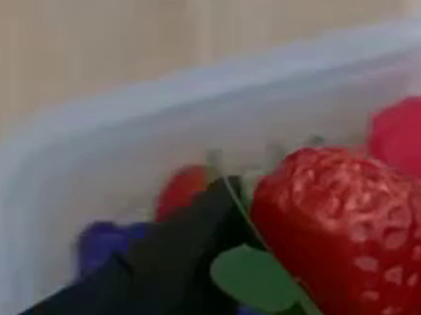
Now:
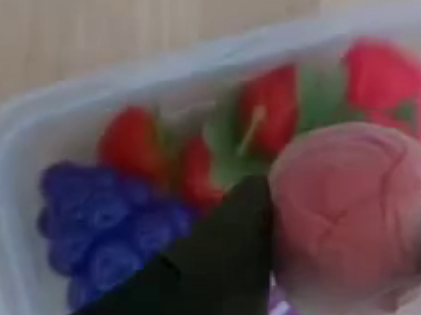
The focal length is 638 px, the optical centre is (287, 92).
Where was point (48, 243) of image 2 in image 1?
hidden
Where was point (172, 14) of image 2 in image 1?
[237, 71]
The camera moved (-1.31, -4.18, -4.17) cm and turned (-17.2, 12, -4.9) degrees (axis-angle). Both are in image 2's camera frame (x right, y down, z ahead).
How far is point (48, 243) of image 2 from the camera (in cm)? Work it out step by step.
Match in image 1: hidden, so can't triangulate
Estimated depth ≈ 18.2 cm
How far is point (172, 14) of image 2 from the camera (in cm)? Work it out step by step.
Match in image 1: (237, 71)
Lens distortion: small
With the camera's turn undone = (237, 71) rotated by (17.2, -12, 4.9) degrees = (101, -145)
Disparity in y = -145 − 14 = -159 px
Pixels from centre = -145 − 92 = -237 px
Depth = (focal length × move down − pixels from centre × move ahead) ÷ disparity = (638 × (-4.18) − (-237) × (-4.17)) ÷ (-159) = (-2666.84 − 988.29) ÷ (-159) = -3655.13 ÷ (-159) = 23.0 cm
